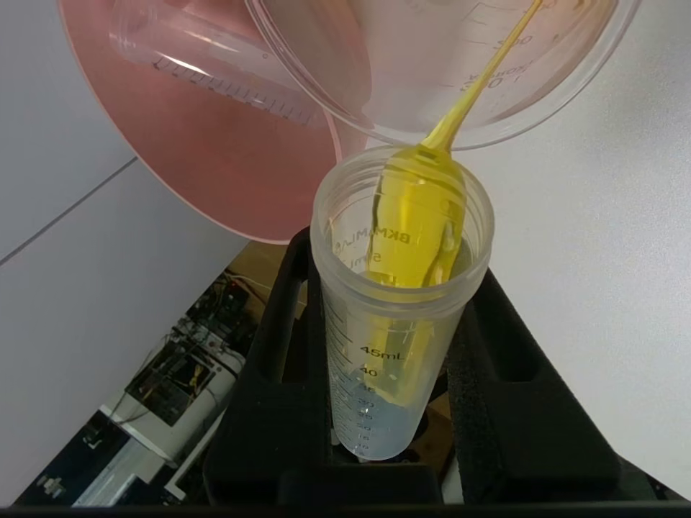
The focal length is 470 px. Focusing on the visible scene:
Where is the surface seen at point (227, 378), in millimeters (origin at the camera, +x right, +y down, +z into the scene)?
(-648, 656, 2543)

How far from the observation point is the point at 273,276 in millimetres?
2294

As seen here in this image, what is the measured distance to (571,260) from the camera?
0.823ft

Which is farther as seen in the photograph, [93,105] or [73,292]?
[73,292]

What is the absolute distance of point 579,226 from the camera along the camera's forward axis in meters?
0.233

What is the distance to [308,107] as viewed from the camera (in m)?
0.223

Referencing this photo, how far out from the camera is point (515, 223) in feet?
0.832

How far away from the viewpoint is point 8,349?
0.394 m

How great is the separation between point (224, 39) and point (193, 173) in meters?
0.079

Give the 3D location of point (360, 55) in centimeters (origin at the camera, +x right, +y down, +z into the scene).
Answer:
(0.6, -8.4, 18.9)

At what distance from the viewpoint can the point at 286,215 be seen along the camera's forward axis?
0.248 m

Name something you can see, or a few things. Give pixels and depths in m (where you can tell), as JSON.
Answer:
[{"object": "thin yellow stream", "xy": [476, 86]}, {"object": "beaker", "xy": [534, 108]}, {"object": "pink bowl", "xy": [203, 165], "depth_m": 0.266}, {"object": "empty clear tube", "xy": [210, 65]}]

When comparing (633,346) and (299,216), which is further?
(633,346)

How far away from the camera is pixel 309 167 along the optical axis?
25.6 centimetres

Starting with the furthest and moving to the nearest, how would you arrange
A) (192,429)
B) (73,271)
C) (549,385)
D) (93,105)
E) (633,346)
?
(192,429), (73,271), (93,105), (633,346), (549,385)

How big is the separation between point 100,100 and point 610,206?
0.842ft

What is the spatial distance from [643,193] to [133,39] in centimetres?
24.2

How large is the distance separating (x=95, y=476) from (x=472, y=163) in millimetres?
2866
